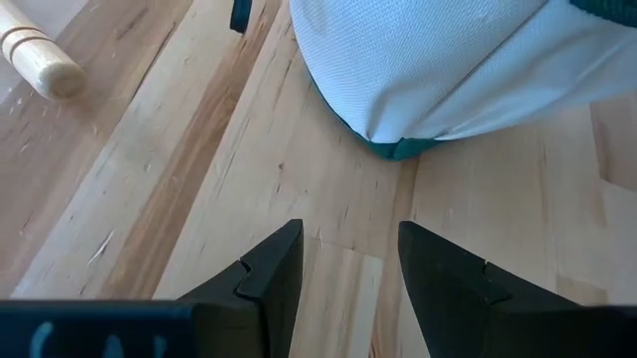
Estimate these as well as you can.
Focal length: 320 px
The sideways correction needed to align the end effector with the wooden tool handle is 11.4 cm left.
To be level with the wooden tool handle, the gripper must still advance 3.0 cm.
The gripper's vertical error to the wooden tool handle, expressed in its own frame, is 5.7 cm up.
